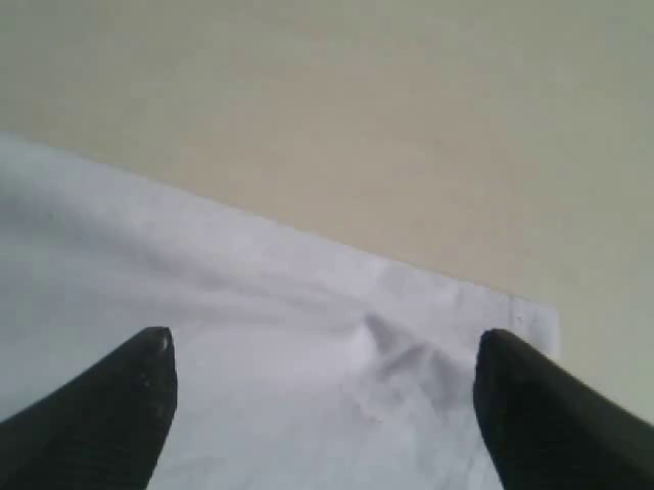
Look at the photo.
(1) whats the distance gripper tips -> the white T-shirt at pixel <388, 346>
Solution: roughly 10.7 centimeters
